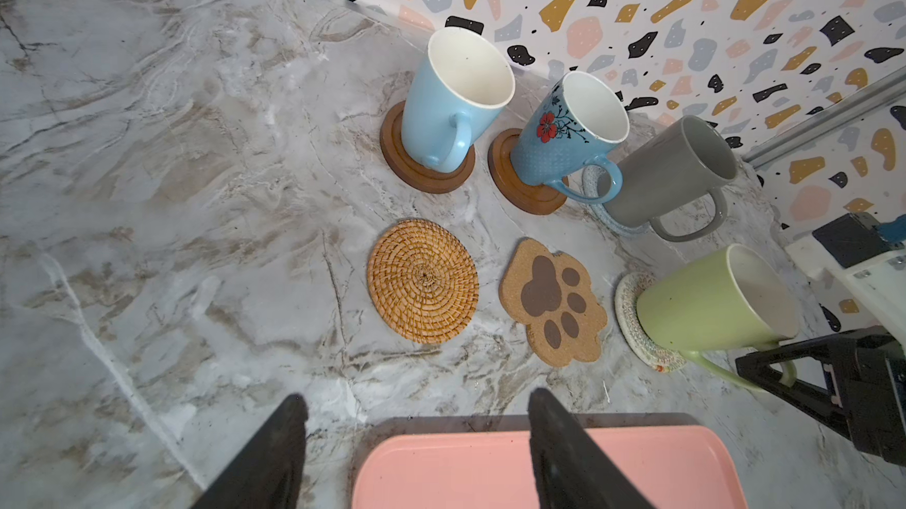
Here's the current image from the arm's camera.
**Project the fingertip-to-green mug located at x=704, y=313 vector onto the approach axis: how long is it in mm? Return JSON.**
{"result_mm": 180}

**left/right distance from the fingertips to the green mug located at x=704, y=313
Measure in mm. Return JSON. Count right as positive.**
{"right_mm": 262}

